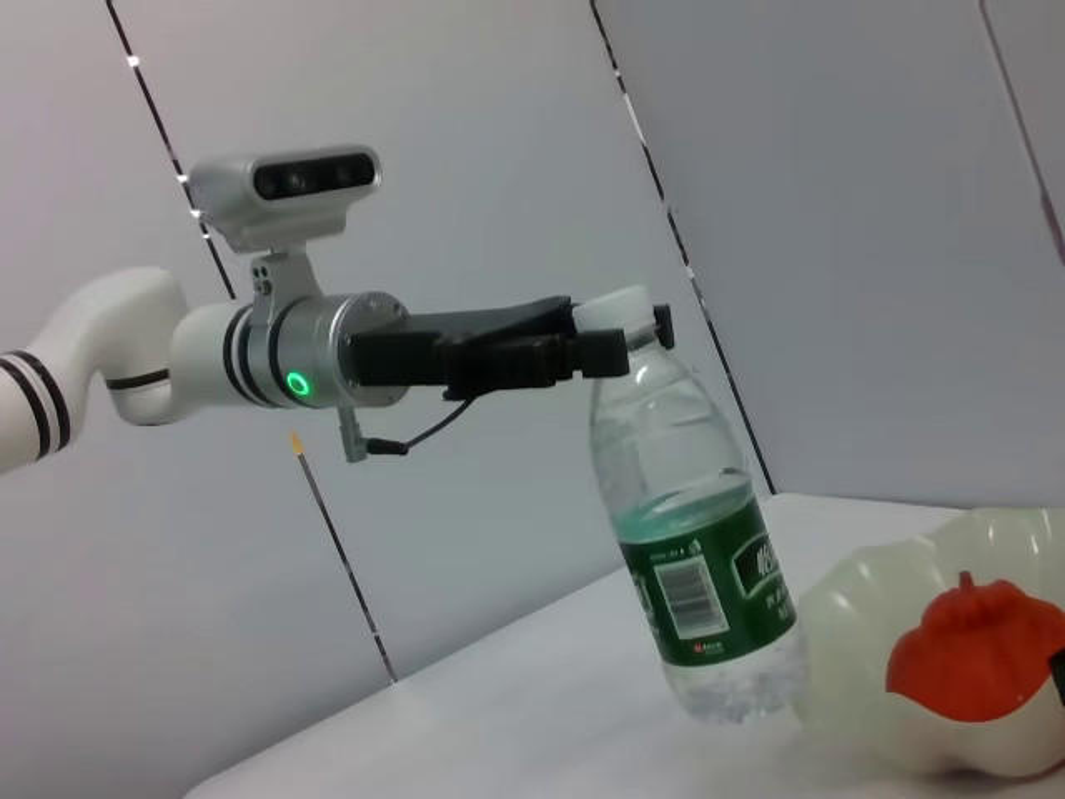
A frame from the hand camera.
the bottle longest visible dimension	19.2 cm
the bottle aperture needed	6.3 cm
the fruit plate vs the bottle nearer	the bottle
